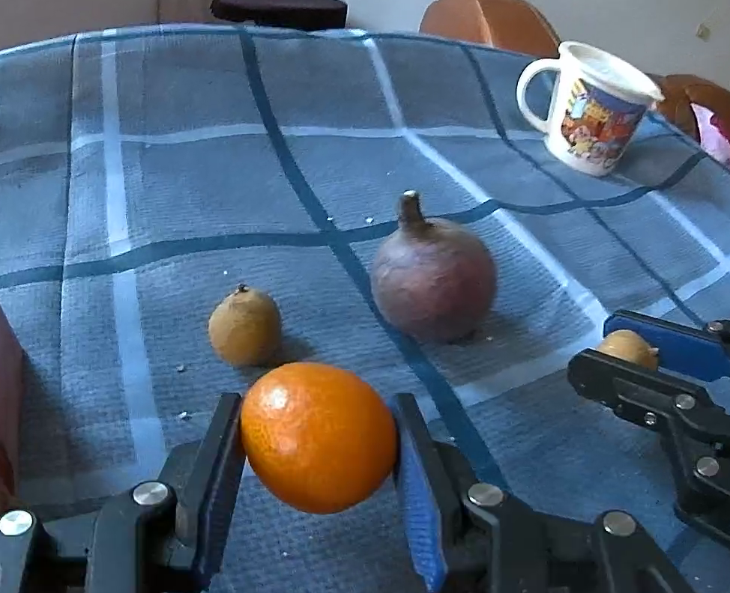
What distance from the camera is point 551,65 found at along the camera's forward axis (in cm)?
33.7

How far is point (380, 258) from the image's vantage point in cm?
17.4

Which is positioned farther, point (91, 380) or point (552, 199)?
point (552, 199)

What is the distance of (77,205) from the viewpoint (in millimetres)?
201

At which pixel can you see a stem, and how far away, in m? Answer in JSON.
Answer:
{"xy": [412, 213], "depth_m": 0.163}

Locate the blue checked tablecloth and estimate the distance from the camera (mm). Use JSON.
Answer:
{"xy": [174, 161], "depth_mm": 235}

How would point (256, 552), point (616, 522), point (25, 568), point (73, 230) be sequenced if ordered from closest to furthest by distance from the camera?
1. point (25, 568)
2. point (616, 522)
3. point (256, 552)
4. point (73, 230)

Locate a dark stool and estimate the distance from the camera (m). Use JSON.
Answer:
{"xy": [279, 7], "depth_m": 1.629}

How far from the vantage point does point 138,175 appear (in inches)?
8.64

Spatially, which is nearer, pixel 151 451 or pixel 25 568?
pixel 25 568

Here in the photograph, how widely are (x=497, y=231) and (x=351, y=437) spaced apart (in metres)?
0.186

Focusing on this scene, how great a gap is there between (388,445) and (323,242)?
136 mm

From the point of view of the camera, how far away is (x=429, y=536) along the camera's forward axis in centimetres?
7.5

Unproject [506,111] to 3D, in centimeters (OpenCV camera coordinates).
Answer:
(13.2, -16.6, 38.3)

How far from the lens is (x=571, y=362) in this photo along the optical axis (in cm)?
15.3

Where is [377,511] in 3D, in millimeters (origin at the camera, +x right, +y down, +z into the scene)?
(5, 66, 131)

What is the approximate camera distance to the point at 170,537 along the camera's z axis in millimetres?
67

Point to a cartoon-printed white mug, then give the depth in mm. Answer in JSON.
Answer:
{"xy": [593, 108], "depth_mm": 320}

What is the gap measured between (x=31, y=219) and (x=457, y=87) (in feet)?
1.104

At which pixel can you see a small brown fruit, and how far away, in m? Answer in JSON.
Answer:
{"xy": [243, 327], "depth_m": 0.151}

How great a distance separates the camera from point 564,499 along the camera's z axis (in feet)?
0.472

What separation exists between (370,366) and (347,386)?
0.069 m
